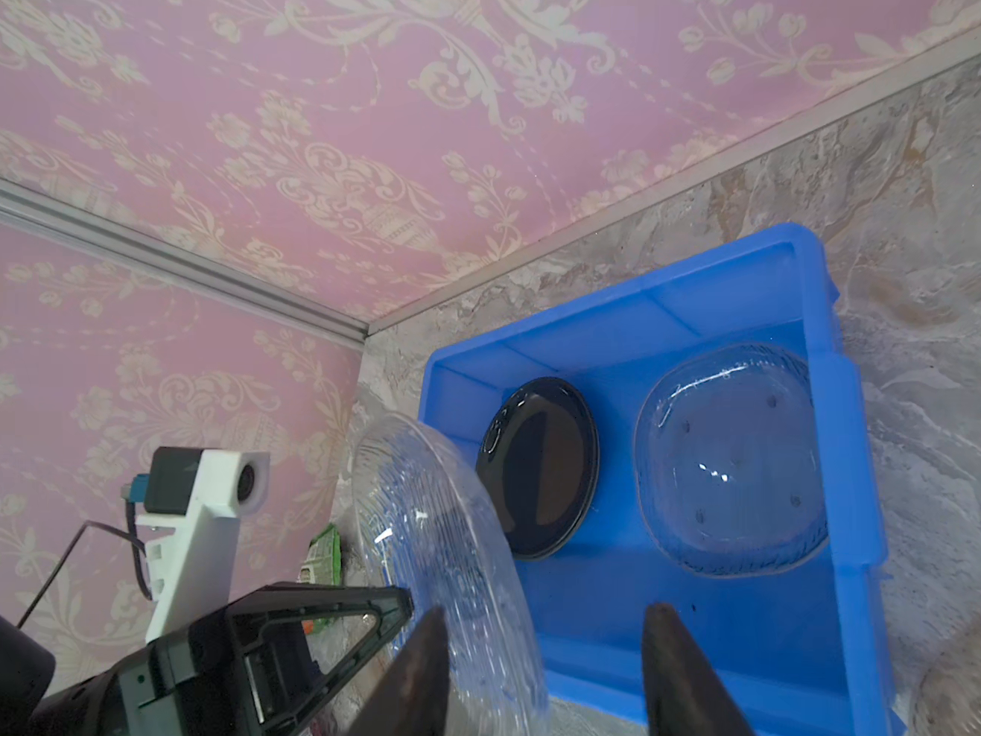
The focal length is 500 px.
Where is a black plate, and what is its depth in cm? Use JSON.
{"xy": [536, 464], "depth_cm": 46.5}
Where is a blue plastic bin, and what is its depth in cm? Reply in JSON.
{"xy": [789, 632], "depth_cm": 30.2}
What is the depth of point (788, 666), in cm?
29.7
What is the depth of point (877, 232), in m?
0.340
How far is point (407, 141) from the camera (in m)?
0.493
